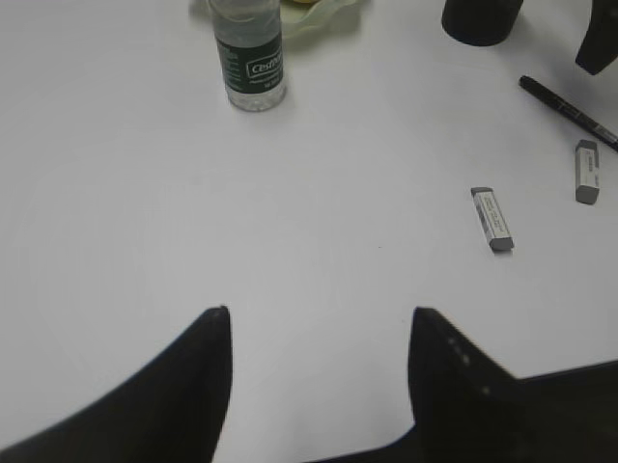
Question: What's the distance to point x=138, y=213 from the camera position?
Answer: It's roughly 400 millimetres from the lens.

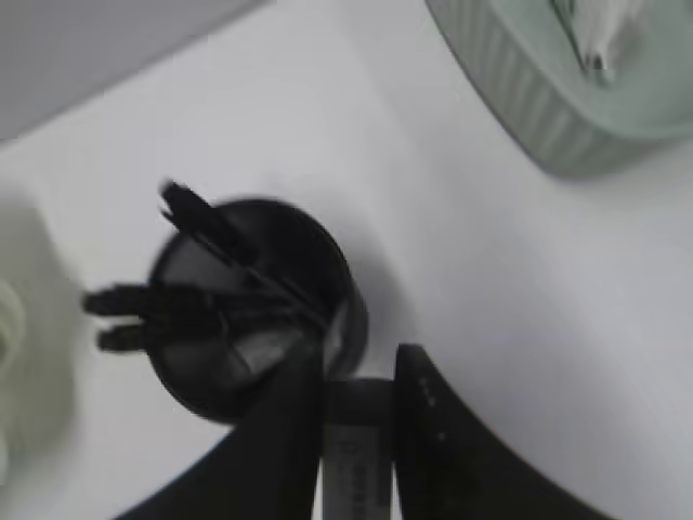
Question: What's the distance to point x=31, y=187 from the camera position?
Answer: It's roughly 329 millimetres from the lens.

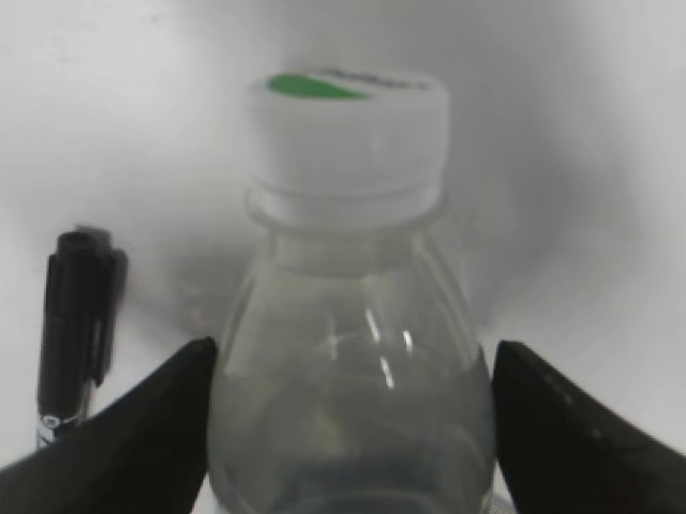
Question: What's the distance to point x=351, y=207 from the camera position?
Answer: It's roughly 118 millimetres from the lens.

